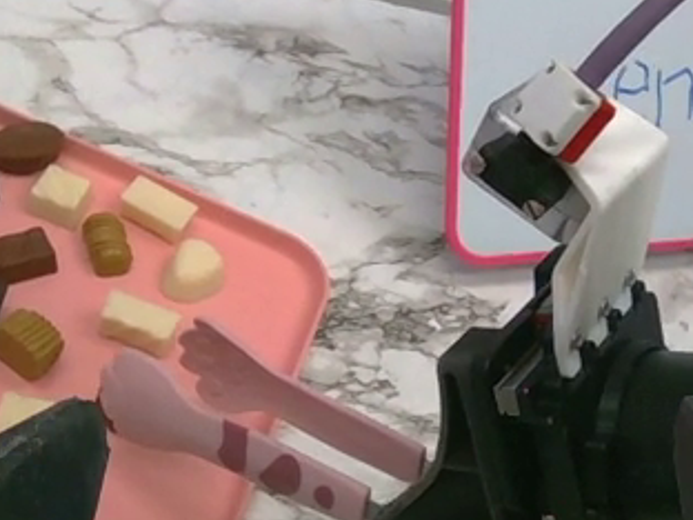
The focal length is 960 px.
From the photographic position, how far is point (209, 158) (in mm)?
577

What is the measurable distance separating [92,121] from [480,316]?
0.820ft

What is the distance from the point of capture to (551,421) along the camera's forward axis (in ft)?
0.832

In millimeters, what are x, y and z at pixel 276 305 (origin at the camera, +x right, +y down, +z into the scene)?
(-36, 25, 517)

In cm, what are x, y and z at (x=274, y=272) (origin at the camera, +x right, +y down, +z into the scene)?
(-3.8, 0.7, 53.2)

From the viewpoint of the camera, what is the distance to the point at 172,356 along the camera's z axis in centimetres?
47.6

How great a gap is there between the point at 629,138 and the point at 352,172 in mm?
362

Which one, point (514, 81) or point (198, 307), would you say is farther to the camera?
point (514, 81)

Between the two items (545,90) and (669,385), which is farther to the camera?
(669,385)

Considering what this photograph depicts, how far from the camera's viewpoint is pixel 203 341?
0.400 meters

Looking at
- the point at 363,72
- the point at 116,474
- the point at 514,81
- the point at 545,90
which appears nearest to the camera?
the point at 545,90

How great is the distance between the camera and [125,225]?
52.1cm

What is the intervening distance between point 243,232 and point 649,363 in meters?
0.307

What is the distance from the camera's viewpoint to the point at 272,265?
1.754 feet

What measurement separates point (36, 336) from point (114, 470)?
68mm

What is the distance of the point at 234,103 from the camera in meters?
0.614

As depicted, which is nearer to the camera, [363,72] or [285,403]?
[285,403]

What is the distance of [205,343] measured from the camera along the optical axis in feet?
1.309

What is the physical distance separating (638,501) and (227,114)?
1.340 ft

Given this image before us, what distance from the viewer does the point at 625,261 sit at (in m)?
0.271

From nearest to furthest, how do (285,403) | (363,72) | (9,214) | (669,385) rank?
(669,385), (285,403), (9,214), (363,72)

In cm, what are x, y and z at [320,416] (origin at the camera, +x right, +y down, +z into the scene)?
(-0.9, 6.0, 36.5)

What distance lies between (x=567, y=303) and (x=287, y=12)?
0.486 m
